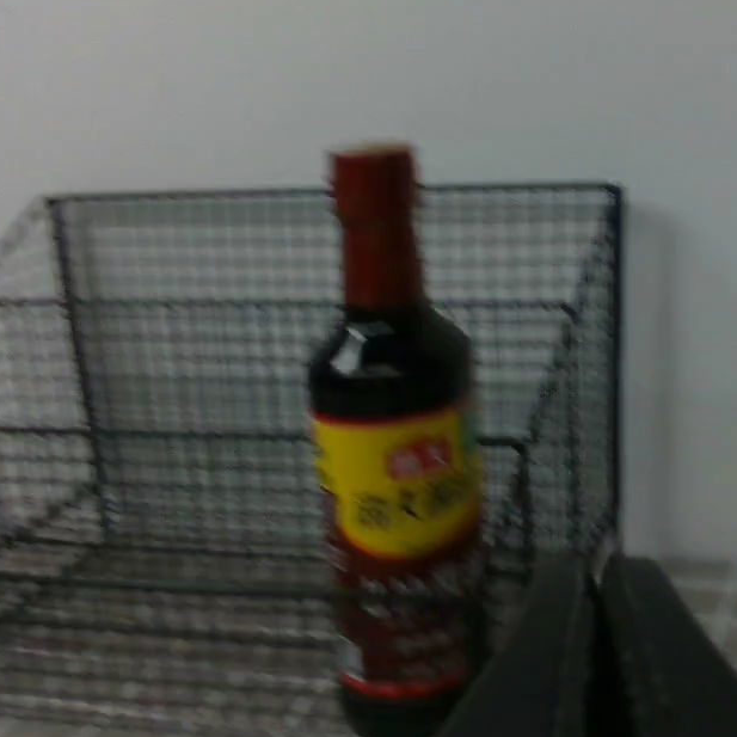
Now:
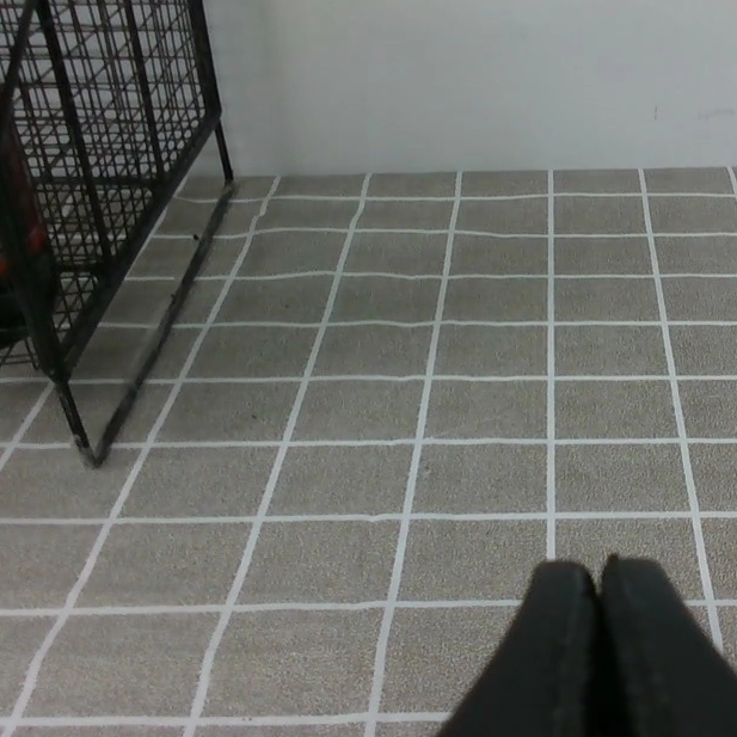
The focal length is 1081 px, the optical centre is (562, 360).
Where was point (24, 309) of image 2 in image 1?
hidden
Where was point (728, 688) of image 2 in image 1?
on the gripper
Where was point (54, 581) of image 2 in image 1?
out of view
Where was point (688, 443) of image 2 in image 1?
out of view
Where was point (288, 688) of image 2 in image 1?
out of view
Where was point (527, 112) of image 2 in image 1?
out of view
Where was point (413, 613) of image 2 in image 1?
out of view
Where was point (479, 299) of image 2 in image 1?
out of view
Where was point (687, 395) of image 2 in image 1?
out of view
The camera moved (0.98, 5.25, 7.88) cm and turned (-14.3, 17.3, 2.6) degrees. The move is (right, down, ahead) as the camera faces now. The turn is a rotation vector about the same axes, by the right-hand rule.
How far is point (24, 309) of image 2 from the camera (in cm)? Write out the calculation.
Match in image 1: hidden, so can't triangulate
Estimated depth ≈ 34.4 cm
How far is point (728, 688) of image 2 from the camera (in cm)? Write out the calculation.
Match in image 1: it moves with the camera, so can't triangulate
Estimated depth ≈ 8.7 cm
